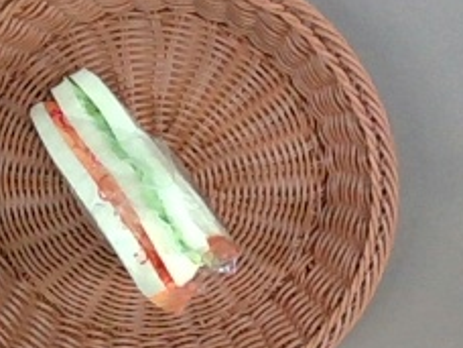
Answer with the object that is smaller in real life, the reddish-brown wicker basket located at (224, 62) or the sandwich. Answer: The sandwich.
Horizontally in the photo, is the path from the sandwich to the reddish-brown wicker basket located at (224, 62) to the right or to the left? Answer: Right.
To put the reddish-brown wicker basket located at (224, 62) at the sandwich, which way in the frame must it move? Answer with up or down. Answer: Down.
